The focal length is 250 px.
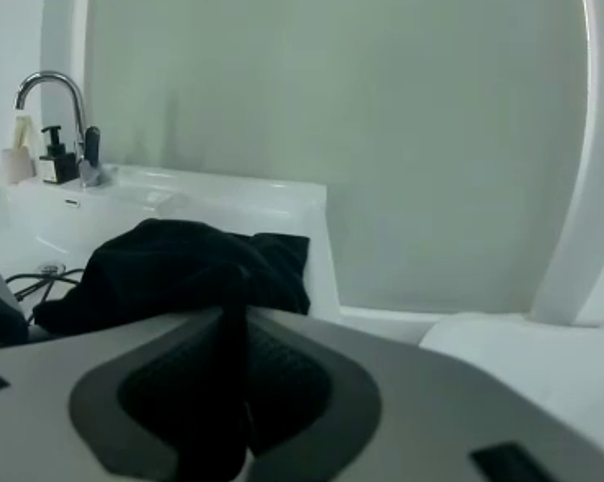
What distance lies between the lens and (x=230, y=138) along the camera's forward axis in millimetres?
540

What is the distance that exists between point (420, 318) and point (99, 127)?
3.649 feet

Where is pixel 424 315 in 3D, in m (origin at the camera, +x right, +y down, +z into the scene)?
(0.360, 0.224, 0.745)

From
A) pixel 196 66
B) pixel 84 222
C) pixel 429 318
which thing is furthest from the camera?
pixel 429 318

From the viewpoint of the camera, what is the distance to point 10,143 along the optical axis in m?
0.401

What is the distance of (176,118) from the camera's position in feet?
1.691

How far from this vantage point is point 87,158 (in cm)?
35.2

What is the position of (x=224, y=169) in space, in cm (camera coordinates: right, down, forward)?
(-18.9, -17.5, 57.4)

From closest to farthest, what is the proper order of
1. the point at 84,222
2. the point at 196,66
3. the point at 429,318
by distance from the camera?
the point at 84,222
the point at 196,66
the point at 429,318

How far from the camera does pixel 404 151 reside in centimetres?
55.4

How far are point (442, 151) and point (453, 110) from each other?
0.098m

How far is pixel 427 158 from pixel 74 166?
2.782 feet

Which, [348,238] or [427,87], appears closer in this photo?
[427,87]

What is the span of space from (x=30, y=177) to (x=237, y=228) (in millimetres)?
607

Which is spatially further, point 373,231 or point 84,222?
point 373,231

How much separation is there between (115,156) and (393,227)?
79.8 cm

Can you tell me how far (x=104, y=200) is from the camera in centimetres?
37.4

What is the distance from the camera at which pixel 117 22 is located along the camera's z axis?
378mm

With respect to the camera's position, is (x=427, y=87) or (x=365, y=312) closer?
(x=427, y=87)

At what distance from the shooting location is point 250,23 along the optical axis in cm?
41.8

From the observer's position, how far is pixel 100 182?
0.422 m

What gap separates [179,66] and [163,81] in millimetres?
62

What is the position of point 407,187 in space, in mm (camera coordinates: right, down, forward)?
(255, -117, 592)
